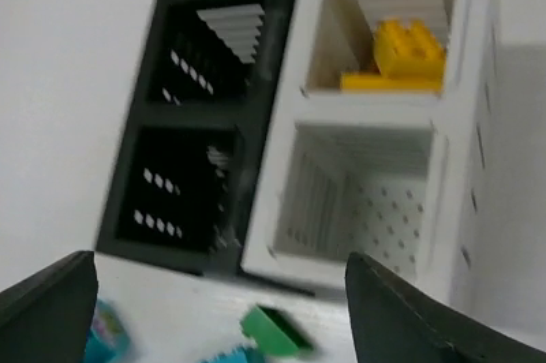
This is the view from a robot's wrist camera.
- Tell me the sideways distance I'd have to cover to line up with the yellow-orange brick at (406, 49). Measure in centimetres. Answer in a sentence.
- To line the gripper up with the yellow-orange brick at (406, 49), it needs to move 9.9cm right.
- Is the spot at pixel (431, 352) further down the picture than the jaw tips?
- Yes.
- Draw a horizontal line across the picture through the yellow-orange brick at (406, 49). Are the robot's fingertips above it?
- No.
